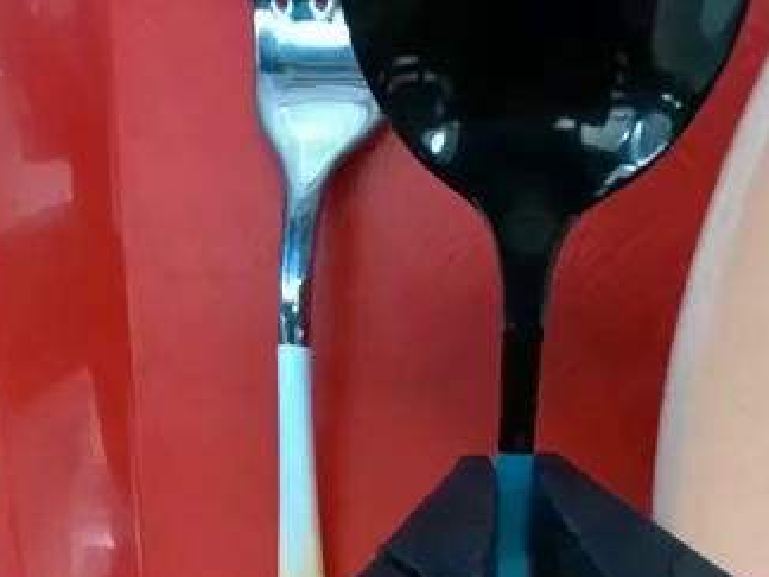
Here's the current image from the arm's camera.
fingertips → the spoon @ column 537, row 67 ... 55mm
